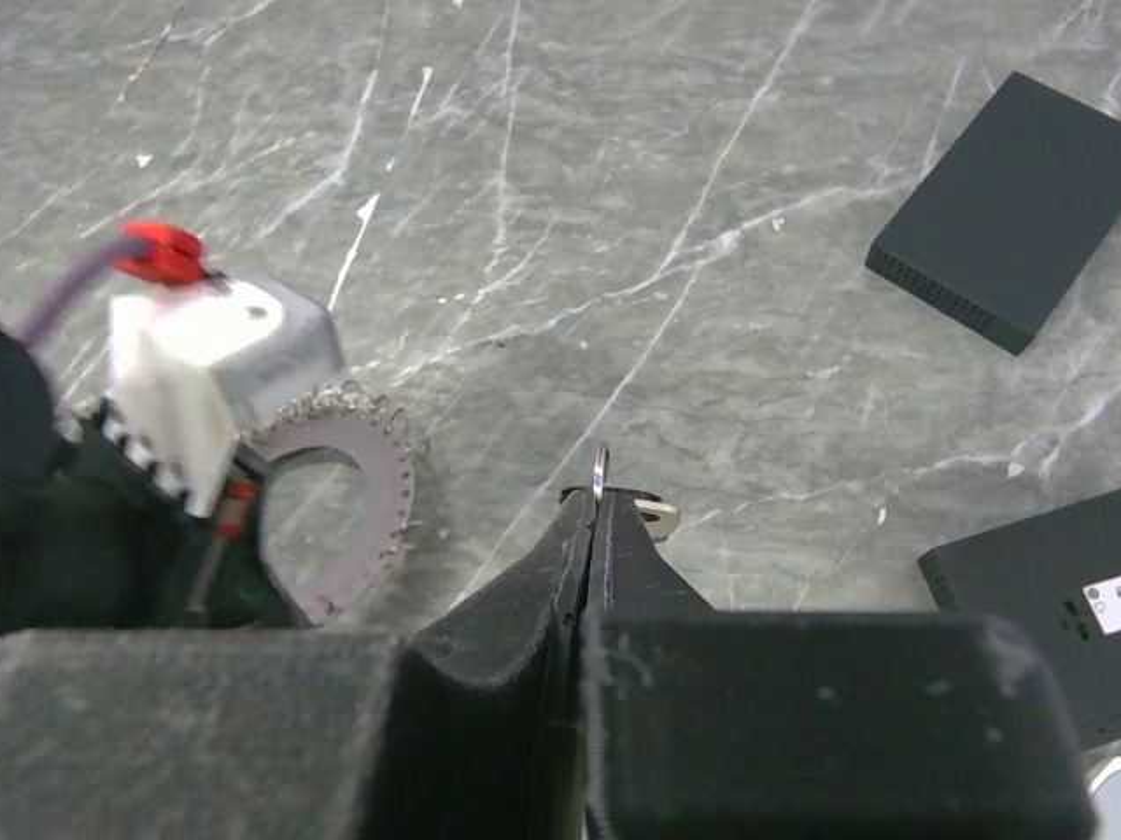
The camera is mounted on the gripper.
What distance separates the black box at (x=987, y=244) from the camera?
42.0 centimetres
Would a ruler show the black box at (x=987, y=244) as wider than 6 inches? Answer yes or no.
no
